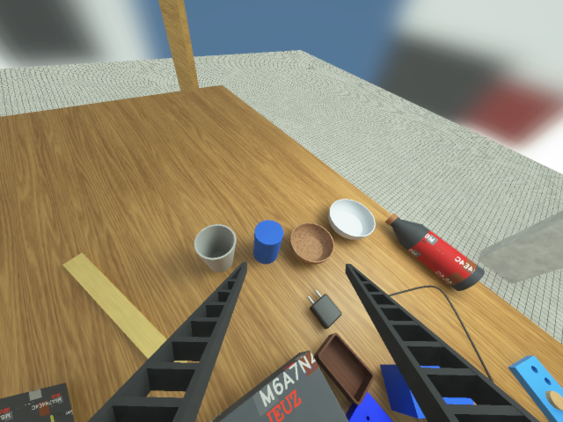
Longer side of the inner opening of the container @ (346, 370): 69 mm
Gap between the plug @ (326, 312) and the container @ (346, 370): 10 mm
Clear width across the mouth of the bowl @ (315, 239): 88 mm
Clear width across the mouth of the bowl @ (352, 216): 104 mm
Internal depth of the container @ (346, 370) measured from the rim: 21 mm
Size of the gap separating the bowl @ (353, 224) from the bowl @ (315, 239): 21 mm
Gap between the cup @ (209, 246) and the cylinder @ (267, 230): 32 mm
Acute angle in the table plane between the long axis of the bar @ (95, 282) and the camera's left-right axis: 34°
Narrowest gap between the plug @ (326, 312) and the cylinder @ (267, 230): 92 mm
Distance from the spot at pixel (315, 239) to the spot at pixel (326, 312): 151 mm
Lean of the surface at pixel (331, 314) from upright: 90°
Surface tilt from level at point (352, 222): 0°
